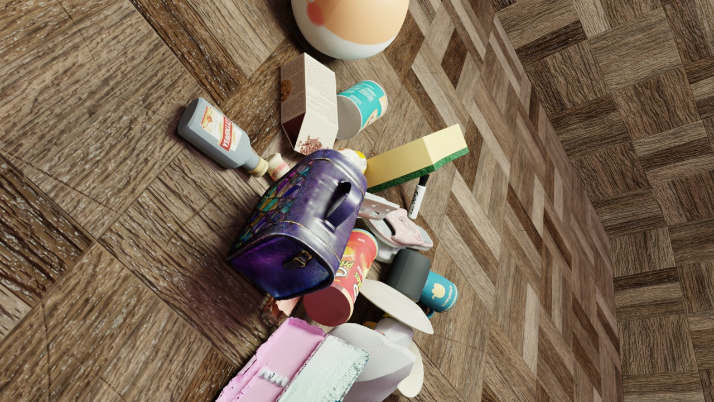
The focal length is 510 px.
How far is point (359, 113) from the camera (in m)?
1.106
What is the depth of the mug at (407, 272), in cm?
114.1
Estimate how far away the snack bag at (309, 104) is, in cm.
104.1
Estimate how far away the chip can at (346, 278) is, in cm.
94.5
